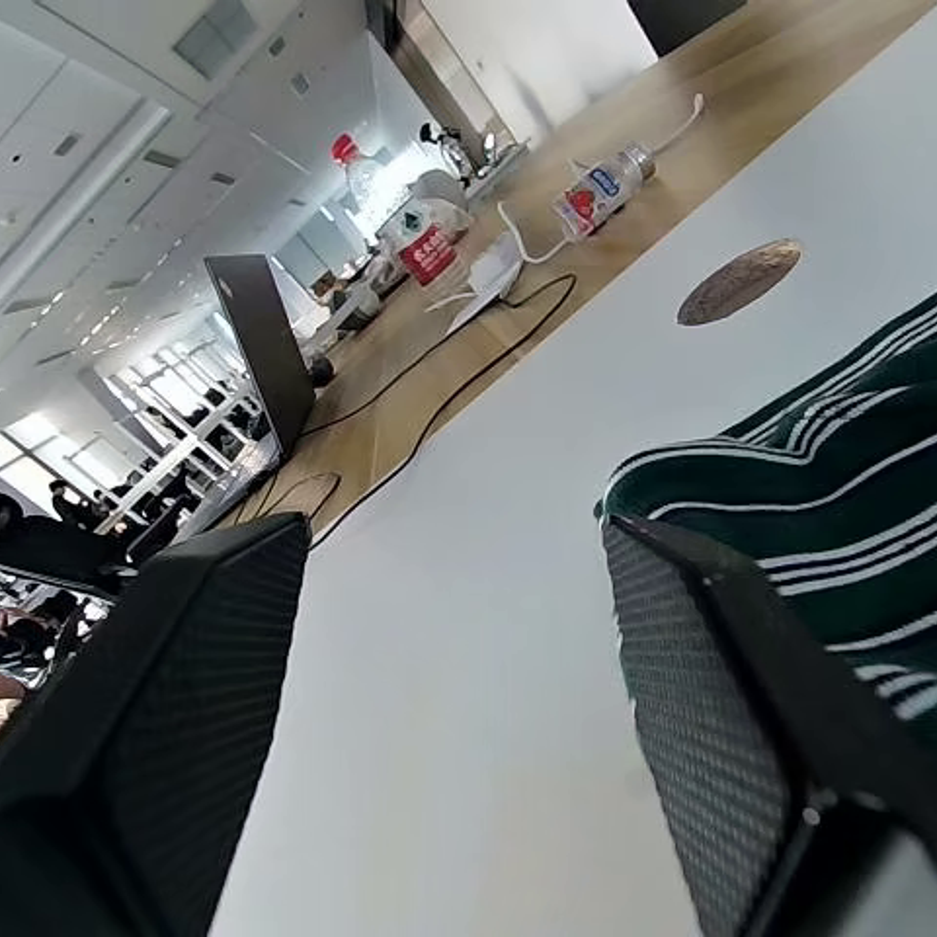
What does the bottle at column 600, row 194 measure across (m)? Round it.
Approximately 0.04 meters.
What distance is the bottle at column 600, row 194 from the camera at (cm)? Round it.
Approximately 51 centimeters.
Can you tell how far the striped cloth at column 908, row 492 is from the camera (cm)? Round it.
Approximately 14 centimeters.
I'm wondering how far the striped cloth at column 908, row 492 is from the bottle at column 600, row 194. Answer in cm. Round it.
Approximately 45 centimeters.
